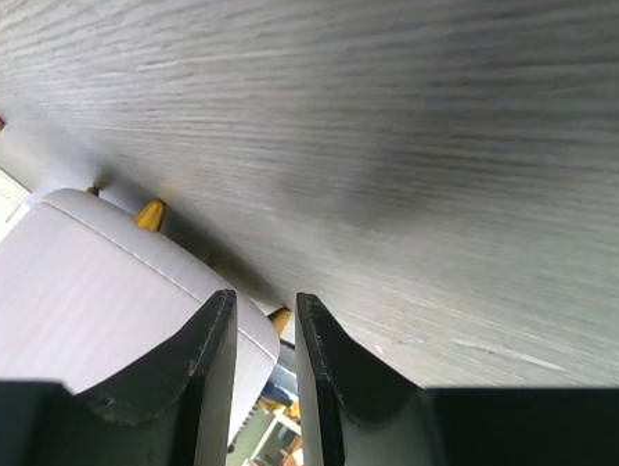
Question: How far does the camera sit from the white ottoman at (x=92, y=280)? A rough figure will do. Tell me briefly.
Answer: I'd estimate 21 cm.

Question: how far away is the spot at (x=157, y=6) from the camera in this shot
A rough figure will do. Tell me briefly.
Answer: Roughly 9 cm.

Question: What is the depth value of the spot at (x=309, y=82)? A rough figure will do. Tell me briefly.
Answer: That's 9 cm.

Question: The spot at (x=569, y=185) vs the spot at (x=272, y=461), which is nearer the lens? Tell me briefly.
Answer: The spot at (x=569, y=185).

Question: What's the range from the camera to the spot at (x=81, y=215)? A rough figure will do. Tell me briefly.
Answer: Close to 22 cm.

Question: How far from the camera would you say the spot at (x=58, y=365) is? A rough figure will do. Tell me briefly.
Answer: Somewhere near 20 cm.

Question: Work out how far the spot at (x=309, y=82) is from the white ottoman at (x=92, y=280). A rough figure will do. Tell me briefly.
Answer: 16 cm or so.

